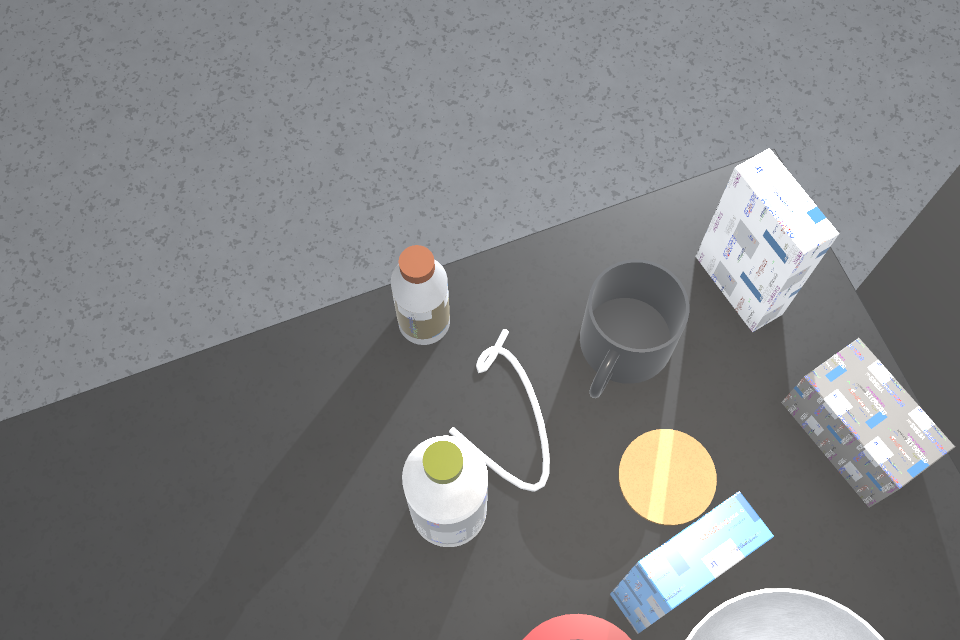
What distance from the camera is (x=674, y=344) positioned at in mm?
927

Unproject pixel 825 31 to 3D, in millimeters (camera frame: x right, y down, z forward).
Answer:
(680, -568, 2076)

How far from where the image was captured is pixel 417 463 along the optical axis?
811mm

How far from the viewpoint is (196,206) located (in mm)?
1929

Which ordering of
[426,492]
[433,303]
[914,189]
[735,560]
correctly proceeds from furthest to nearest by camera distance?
[914,189] > [433,303] > [426,492] > [735,560]

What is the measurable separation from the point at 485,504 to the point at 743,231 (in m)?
0.324

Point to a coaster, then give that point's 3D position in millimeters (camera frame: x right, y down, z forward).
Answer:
(667, 477), at (168, 141, 946)

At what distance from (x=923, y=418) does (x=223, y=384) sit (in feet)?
2.040

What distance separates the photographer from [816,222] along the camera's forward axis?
853 millimetres

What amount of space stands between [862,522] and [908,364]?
830mm

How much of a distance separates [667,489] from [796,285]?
21.4 cm

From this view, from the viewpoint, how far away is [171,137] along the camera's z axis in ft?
6.508

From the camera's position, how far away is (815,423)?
3.078 feet

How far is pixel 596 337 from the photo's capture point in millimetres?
926

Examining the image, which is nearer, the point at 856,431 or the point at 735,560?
the point at 735,560

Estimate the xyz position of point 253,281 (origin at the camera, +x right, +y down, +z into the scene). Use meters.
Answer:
(-0.402, -0.068, 1.872)

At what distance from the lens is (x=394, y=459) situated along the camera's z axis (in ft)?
3.136

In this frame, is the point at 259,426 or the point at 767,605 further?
the point at 259,426
